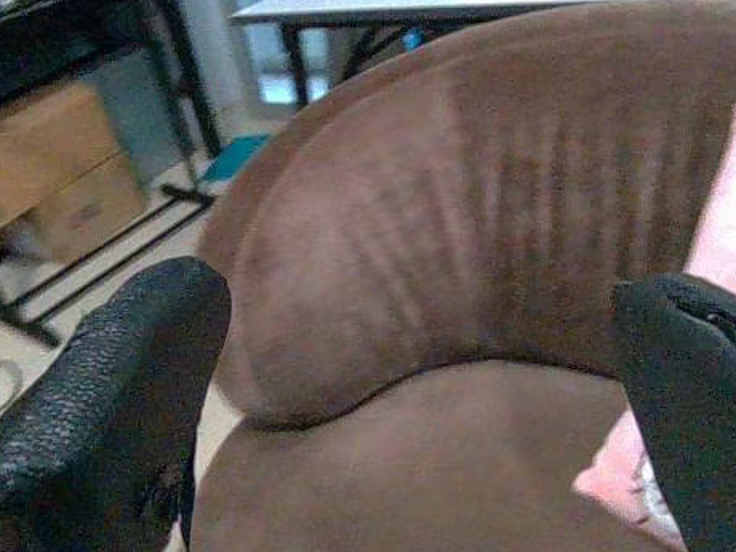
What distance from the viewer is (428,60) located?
0.724 meters

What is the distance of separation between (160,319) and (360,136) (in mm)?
638

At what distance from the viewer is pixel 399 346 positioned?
75.9 centimetres

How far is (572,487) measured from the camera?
0.614 m

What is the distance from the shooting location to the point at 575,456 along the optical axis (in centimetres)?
64.4

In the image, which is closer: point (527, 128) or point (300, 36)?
point (527, 128)

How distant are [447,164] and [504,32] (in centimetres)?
16.1

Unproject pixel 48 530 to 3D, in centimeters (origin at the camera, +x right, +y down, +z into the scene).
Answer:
(-3.5, 2.8, 7.2)

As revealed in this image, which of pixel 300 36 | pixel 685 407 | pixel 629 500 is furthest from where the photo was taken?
pixel 300 36

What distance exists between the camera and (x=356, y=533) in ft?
2.004

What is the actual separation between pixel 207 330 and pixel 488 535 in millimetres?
554

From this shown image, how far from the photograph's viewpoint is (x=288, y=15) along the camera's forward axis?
3.127 feet

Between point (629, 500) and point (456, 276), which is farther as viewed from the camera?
point (456, 276)

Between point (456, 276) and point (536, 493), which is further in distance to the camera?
point (456, 276)

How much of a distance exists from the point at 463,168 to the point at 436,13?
26.8cm

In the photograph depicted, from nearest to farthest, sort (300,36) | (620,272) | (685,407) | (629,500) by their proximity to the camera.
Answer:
(685,407) → (629,500) → (620,272) → (300,36)

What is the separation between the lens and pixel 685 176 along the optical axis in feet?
2.026

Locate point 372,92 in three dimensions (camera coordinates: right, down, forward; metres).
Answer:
(0.006, -0.203, 0.714)

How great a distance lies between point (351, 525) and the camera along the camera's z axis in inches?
24.34

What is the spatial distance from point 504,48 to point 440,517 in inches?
18.94

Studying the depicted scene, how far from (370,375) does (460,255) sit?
0.563 ft

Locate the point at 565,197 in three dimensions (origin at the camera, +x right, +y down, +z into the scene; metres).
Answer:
(0.205, -0.081, 0.673)

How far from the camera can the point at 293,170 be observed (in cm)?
68.4
